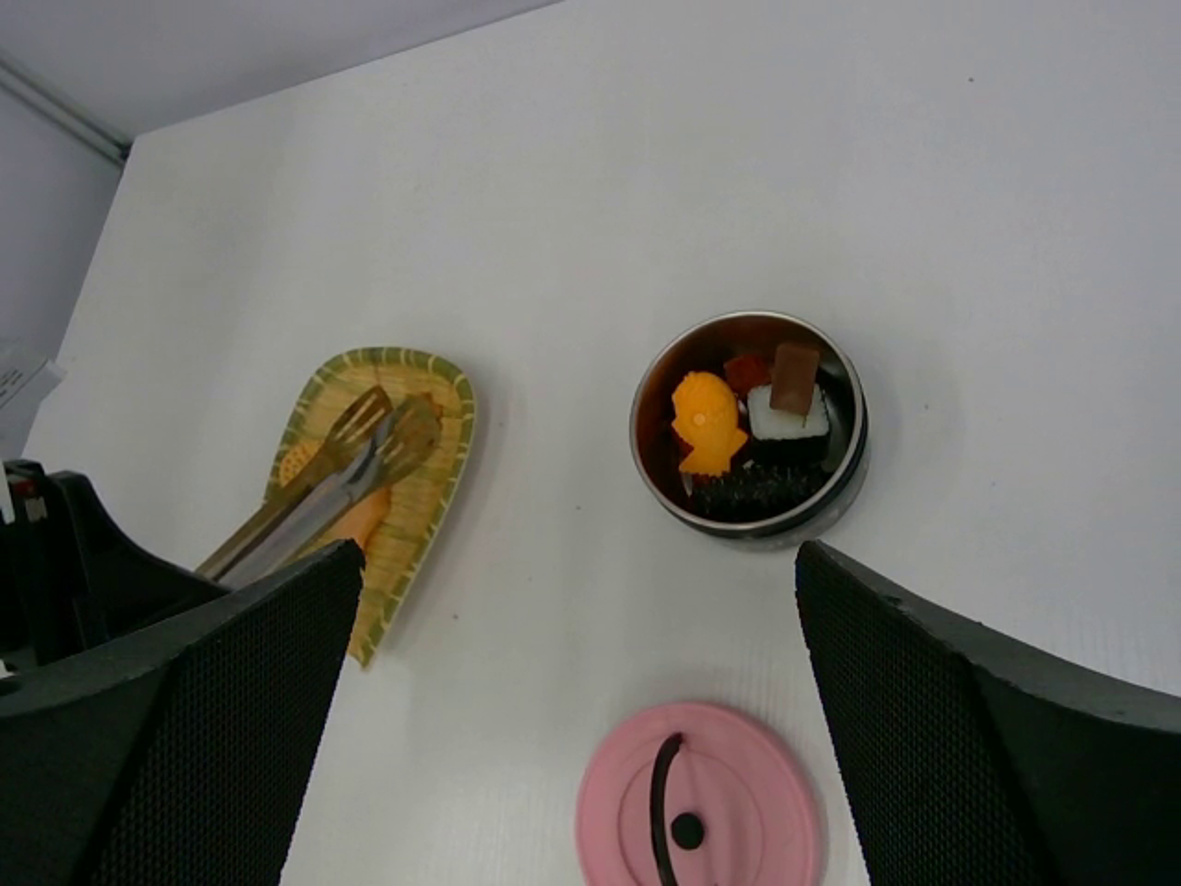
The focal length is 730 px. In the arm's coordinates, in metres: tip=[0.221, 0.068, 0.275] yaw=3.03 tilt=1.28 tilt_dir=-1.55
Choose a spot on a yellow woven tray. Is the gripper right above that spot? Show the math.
Yellow woven tray: pixel (395, 552)
Spot straight below the gripper: (785, 662)
Gap right in the image ≈ -0.244 m
Gap up in the image ≈ 0.077 m
Image right, in the arm's axes = (cos(yaw), sin(yaw)) = (cos(3.03), sin(3.03)) = (-0.994, 0.111)
Image up, in the arm's axes = (-sin(yaw), cos(yaw)) = (-0.111, -0.994)
Move = gap right · image right + gap up · image up = -0.244 · (-0.994, 0.111) + 0.077 · (-0.111, -0.994) = (0.234, -0.104) m
New position = tip + move = (0.221, 0.068) + (0.234, -0.104) = (0.455, -0.036) m
Length of the move = √(0.234² + (-0.104)²) = 0.256 m
Lined up (within 0.02 m)? 0.256 ≥ 0.02, so no
